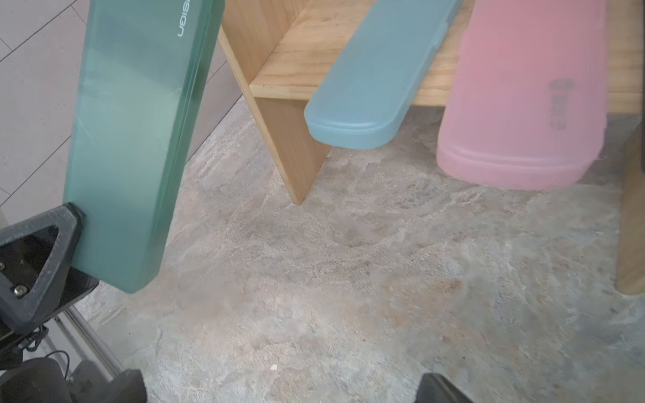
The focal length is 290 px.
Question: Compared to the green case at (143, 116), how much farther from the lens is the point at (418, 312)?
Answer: Around 190 millimetres deeper.

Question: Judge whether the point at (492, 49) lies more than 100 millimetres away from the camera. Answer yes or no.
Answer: Yes.

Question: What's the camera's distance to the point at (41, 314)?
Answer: Roughly 167 millimetres from the viewpoint.

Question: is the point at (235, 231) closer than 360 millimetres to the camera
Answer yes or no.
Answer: No.

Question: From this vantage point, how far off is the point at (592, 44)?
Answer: About 206 millimetres.

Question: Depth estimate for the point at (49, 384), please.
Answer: Roughly 275 millimetres.

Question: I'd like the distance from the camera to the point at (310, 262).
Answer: It's roughly 430 millimetres from the lens.

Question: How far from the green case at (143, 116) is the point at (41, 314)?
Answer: The distance is about 145 millimetres.

